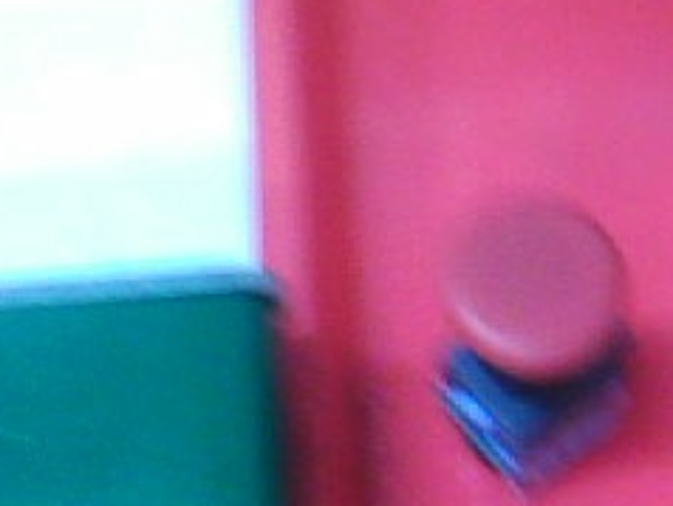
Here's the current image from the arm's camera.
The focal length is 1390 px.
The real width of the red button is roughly 3.5 cm.
